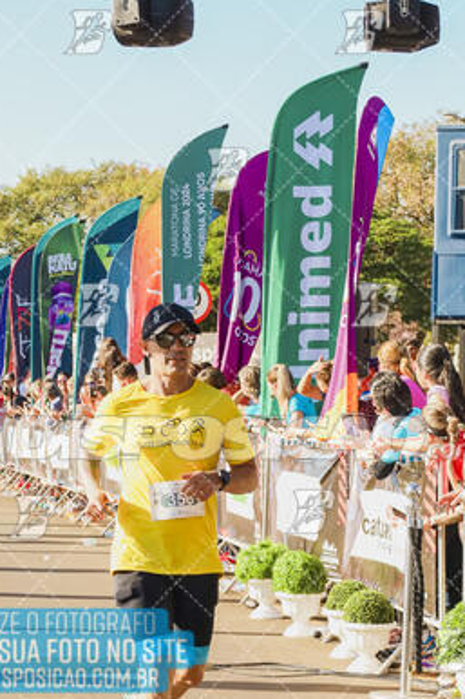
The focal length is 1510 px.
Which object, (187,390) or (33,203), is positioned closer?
(187,390)

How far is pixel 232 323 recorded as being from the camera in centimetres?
1648

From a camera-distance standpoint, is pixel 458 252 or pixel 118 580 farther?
pixel 458 252

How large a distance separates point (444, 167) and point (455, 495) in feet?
44.1

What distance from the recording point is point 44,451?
23.4 metres

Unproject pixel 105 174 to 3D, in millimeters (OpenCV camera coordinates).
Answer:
(-6503, -8965, 77320)

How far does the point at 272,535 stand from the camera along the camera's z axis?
12.2 meters

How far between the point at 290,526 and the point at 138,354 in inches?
383

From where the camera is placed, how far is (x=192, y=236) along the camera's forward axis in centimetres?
1871

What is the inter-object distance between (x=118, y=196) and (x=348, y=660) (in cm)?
6254

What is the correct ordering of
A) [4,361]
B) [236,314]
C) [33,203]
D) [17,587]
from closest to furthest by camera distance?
[17,587], [236,314], [4,361], [33,203]

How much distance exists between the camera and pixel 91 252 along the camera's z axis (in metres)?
23.9

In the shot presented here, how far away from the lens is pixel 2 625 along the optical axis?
408 inches

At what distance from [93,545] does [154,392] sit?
10.9 metres

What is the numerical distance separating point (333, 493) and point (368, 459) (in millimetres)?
778

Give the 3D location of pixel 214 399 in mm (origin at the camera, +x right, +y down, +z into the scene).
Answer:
(-75, 207, 6279)

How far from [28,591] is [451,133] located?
11750 millimetres

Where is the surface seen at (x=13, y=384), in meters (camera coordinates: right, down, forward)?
(-4.56, 0.74, 31.39)

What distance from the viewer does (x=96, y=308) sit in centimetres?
2360

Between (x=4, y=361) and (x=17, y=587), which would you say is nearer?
(x=17, y=587)

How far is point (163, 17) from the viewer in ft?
32.0

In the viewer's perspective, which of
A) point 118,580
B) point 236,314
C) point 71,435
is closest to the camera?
point 118,580

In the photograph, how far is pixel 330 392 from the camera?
13.0 meters
